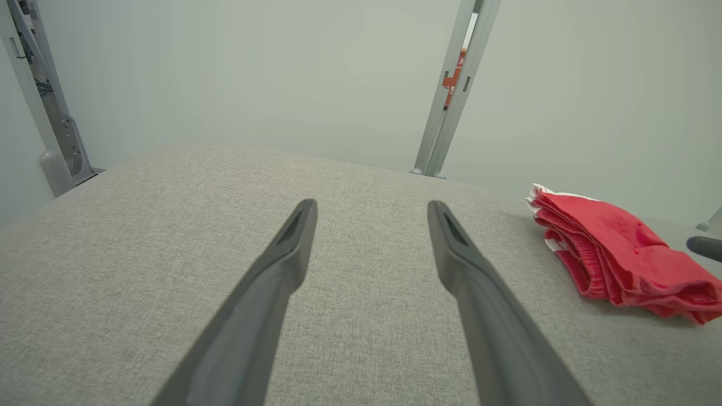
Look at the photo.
range the shorts @ (615, 254) to the spot at (368, 118)	582 millimeters.
more remote of the spot at (88, 327) and the shorts @ (615, 254)	The shorts @ (615, 254).
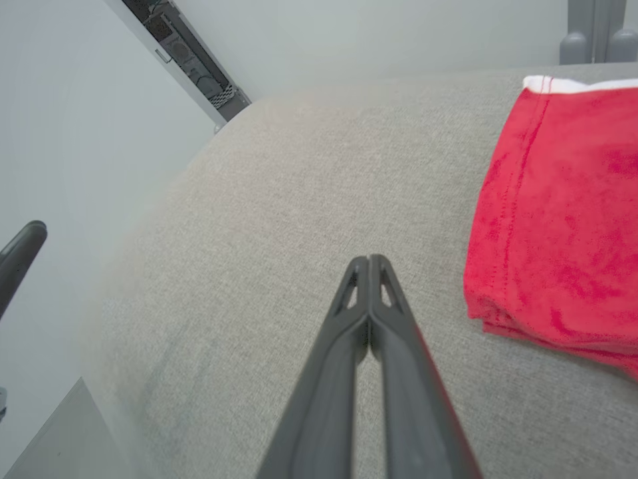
range the shorts @ (629, 220) to the spot at (277, 46)	966 millimeters.
more remote of the shorts @ (629, 220) and the spot at (430, 263)	The spot at (430, 263).
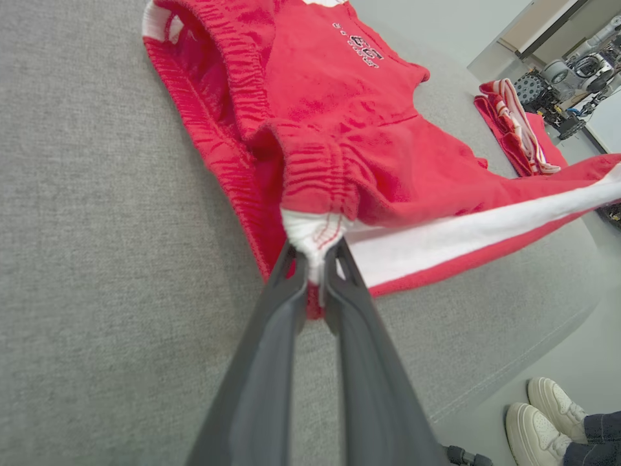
range the spot at (136, 160) to the spot at (212, 90)	60 millimeters.
more remote of the spot at (136, 160) and the spot at (179, 384)	The spot at (136, 160).
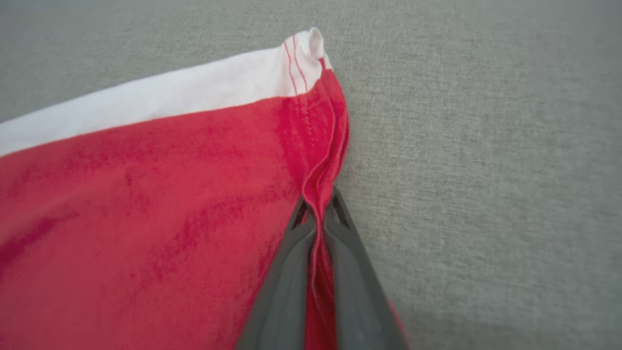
range the red hem @ (320, 160) to the spot at (388, 151)	32 millimeters.
more remote of the spot at (552, 59) and the spot at (568, 199)	The spot at (552, 59).
